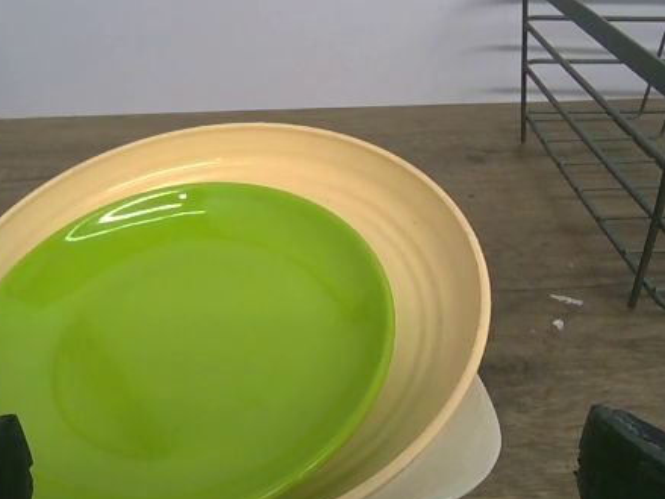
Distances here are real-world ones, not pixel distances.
The point at <535, 358> and the point at <582, 203> sit about 14.3 centimeters from each other.
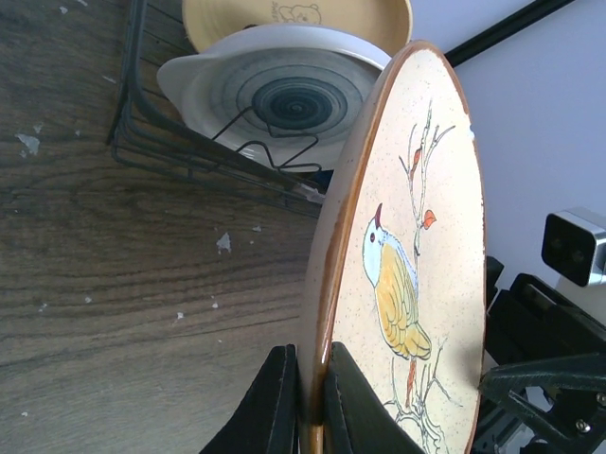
The point at <267, 313> and the point at <402, 203> sit about 23.8 centimeters from each other.
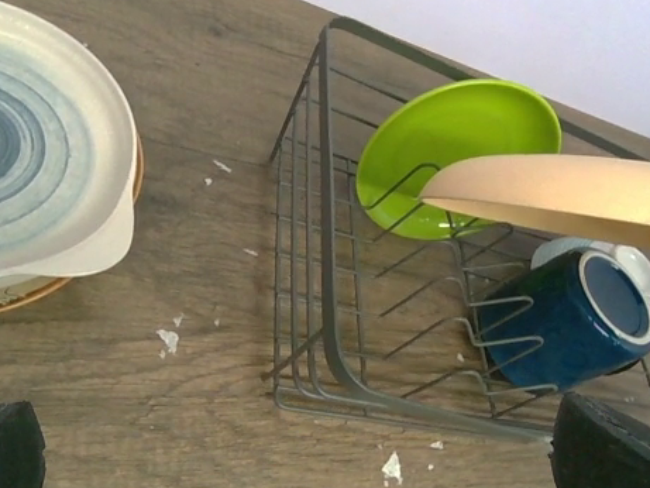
The point at <186, 51> and the point at <152, 395> sit about 27.8 centimeters from each other.
